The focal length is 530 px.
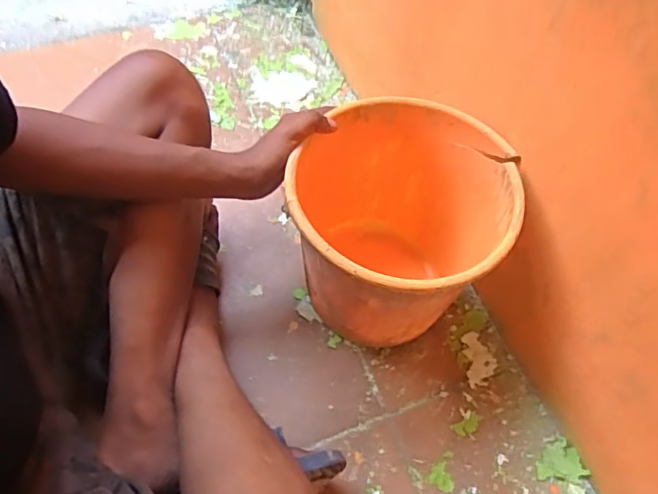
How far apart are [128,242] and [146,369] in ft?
0.436

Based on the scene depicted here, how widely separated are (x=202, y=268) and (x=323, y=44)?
572 mm

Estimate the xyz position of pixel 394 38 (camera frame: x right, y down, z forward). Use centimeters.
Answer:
(9.5, -30.0, 77.0)

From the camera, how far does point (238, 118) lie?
0.885m

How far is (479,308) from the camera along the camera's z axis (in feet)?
2.412

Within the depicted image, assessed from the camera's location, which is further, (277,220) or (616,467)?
(277,220)

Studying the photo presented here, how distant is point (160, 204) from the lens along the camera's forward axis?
58.3 centimetres

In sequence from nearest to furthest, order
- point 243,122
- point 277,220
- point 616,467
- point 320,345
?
1. point 616,467
2. point 320,345
3. point 277,220
4. point 243,122

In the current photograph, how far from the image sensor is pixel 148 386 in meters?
0.545

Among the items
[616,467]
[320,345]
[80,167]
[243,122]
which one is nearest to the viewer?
[80,167]

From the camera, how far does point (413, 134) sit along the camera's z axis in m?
0.641

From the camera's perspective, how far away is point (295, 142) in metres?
0.555

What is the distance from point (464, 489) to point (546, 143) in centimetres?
39.6

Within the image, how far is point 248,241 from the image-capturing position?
30.59 inches

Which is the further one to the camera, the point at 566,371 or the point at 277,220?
the point at 277,220

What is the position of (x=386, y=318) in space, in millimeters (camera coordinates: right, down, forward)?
(62, 77, 577)

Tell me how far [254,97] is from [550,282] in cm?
57.9

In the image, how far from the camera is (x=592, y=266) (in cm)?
52.6

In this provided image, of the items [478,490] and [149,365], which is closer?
[149,365]

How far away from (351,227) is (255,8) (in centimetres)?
57.2

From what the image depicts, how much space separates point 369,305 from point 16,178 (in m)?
0.365

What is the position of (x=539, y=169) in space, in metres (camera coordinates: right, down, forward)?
(0.223, -0.082, 0.571)

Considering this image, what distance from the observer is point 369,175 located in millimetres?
716
